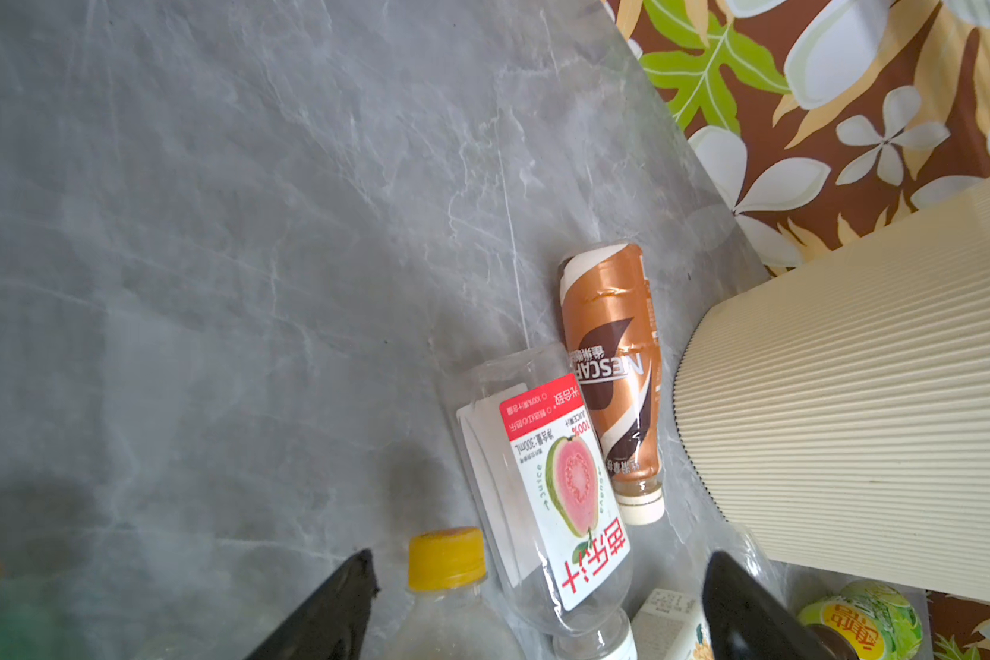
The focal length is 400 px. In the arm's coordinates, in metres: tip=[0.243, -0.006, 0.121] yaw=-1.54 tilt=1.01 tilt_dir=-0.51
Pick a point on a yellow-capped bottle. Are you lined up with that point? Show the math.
Yellow-capped bottle: pixel (448, 559)
Spot straight below the gripper: (410, 551)
Error right in the picture ≈ 0.012 m
Error up in the picture ≈ -0.002 m
Picture right, in the arm's axes = (cos(yaw), sin(yaw)) = (cos(-1.54), sin(-1.54)) = (0.031, -1.000)
Picture up, in the arm's axes = (-sin(yaw), cos(yaw)) = (1.000, 0.031)
Move = error right · picture right + error up · picture up = 0.012 · (0.031, -1.000) + (-0.002) · (1.000, 0.031) = (-0.002, -0.012) m
New position = tip + move = (0.243, -0.006) + (-0.002, -0.012) = (0.241, -0.018) m
Length of the move = √((-0.002)² + (-0.012)²) = 0.012 m
Lined up (within 0.02 m)? 0.012 < 0.02, so yes
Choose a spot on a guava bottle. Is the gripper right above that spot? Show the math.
Guava bottle: pixel (555, 487)
Spot straight below the gripper: (410, 551)
Error right in the picture ≈ 0.063 m
Error up in the picture ≈ 0.023 m
Picture right, in the arm's axes = (cos(yaw), sin(yaw)) = (cos(-1.54), sin(-1.54)) = (0.031, -1.000)
Picture up, in the arm's axes = (-sin(yaw), cos(yaw)) = (1.000, 0.031)
Move = error right · picture right + error up · picture up = 0.063 · (0.031, -1.000) + 0.023 · (1.000, 0.031) = (0.025, -0.062) m
New position = tip + move = (0.243, -0.006) + (0.025, -0.062) = (0.268, -0.068) m
Length of the move = √(0.025² + (-0.062)²) = 0.067 m
Lined up (within 0.02 m)? 0.067 ≥ 0.02, so no
